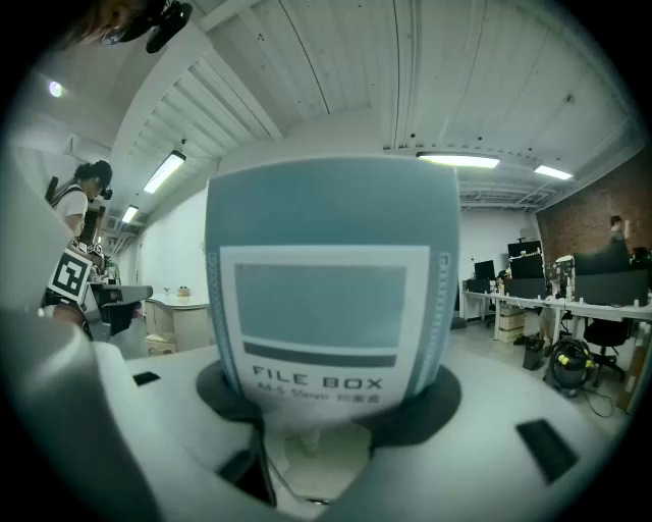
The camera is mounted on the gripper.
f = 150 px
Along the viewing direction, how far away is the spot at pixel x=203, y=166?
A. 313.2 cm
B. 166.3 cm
B.
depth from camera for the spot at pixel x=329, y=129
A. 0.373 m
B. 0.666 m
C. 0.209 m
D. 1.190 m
D.
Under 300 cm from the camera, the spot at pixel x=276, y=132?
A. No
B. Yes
B.
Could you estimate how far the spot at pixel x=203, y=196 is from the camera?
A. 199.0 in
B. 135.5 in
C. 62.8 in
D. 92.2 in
C.
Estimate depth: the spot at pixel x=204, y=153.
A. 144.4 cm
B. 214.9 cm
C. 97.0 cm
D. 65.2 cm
A.
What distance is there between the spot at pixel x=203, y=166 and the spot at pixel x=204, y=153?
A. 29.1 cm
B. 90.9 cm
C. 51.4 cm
A.
